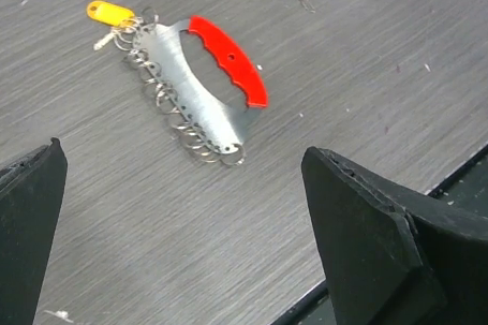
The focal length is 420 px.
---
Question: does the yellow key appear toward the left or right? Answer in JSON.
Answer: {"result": "left"}

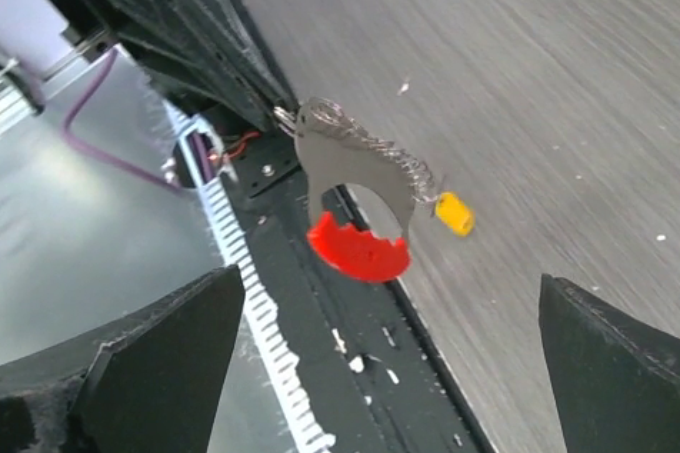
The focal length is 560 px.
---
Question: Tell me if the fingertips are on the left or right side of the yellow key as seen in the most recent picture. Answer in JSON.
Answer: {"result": "left"}

